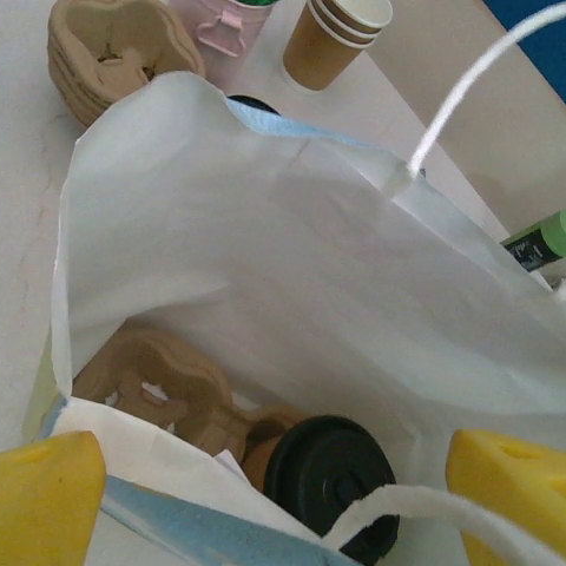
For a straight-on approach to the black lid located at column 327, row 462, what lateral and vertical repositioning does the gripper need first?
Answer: right: 1.3 in; down: 5.2 in
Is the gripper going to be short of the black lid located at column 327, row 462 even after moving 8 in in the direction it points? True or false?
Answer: false
